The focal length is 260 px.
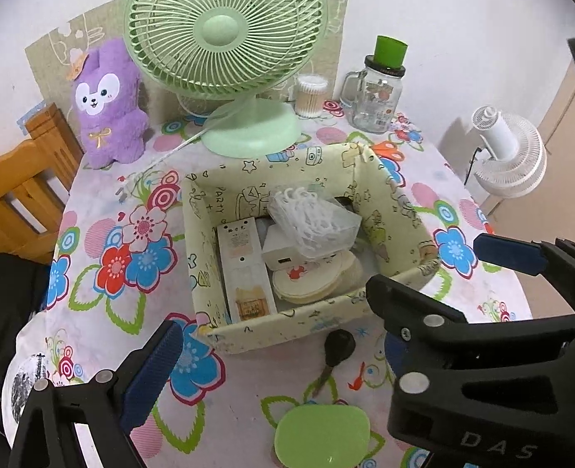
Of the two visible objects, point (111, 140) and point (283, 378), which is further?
point (111, 140)

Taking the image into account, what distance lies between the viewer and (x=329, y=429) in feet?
0.60

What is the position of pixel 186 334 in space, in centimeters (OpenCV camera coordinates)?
(-10.4, 10.2, 23.4)

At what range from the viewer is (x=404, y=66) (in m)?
0.46

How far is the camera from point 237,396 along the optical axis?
205 millimetres

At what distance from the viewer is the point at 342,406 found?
19.7 cm

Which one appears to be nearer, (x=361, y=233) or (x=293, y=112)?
(x=361, y=233)

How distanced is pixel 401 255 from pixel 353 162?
0.374ft

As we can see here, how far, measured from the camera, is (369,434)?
0.18 metres

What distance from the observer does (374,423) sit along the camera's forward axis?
0.634ft

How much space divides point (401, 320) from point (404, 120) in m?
0.55

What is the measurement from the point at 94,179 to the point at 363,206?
0.44 metres

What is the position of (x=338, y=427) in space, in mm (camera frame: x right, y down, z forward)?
(49, 179, 186)

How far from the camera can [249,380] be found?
0.21 metres

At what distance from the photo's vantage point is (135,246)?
0.29 metres

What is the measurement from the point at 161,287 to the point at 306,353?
174 mm

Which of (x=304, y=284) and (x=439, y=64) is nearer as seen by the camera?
(x=304, y=284)

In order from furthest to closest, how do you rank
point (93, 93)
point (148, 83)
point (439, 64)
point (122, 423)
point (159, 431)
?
point (439, 64)
point (148, 83)
point (93, 93)
point (159, 431)
point (122, 423)

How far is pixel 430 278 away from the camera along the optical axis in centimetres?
19.2

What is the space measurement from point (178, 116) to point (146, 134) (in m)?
0.07

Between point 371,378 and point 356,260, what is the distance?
12.2 cm

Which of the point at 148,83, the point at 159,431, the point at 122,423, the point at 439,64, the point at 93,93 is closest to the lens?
the point at 122,423

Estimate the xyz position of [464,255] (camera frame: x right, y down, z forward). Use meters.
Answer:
(0.258, 0.027, 0.306)
